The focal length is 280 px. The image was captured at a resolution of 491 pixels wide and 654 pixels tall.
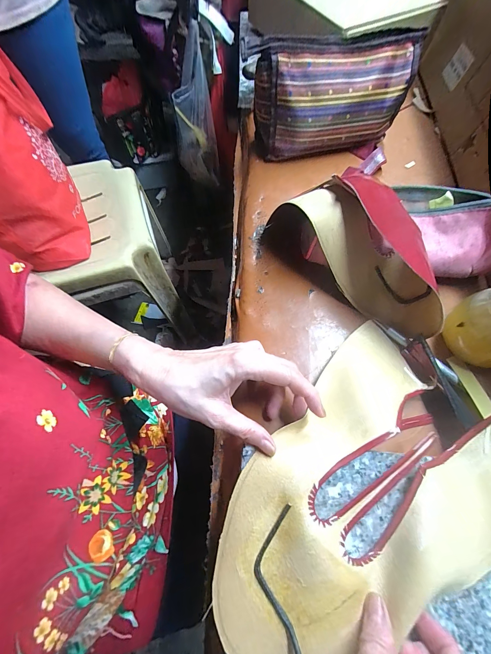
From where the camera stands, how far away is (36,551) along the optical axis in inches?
6.68

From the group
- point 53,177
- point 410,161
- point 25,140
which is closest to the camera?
point 410,161

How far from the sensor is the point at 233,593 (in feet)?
0.656

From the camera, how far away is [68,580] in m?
0.199

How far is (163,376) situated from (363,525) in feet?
0.649

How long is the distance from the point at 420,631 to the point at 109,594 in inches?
11.30

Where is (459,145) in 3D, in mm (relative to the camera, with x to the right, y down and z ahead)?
(307, -261, 398)

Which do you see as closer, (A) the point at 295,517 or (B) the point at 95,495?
(A) the point at 295,517

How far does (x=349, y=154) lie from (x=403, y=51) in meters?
0.120

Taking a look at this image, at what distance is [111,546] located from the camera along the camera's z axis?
240 mm

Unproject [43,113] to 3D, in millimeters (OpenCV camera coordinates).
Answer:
(-374, -397, 513)

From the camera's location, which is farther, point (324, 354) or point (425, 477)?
point (324, 354)

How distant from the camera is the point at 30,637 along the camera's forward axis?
164mm

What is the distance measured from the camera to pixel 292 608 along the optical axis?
19.4 centimetres

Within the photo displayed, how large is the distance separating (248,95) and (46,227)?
1.474ft

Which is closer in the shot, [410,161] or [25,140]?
[410,161]

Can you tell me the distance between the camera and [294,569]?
20.0cm

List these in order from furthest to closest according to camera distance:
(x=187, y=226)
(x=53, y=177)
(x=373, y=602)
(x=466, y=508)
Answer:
1. (x=187, y=226)
2. (x=53, y=177)
3. (x=466, y=508)
4. (x=373, y=602)

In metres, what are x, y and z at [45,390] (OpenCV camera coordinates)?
(-0.141, 0.045, 0.196)

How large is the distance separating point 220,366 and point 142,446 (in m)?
0.192

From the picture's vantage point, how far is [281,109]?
1.196 feet

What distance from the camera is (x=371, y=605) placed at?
19.4 centimetres

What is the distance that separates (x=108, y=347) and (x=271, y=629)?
0.789 ft
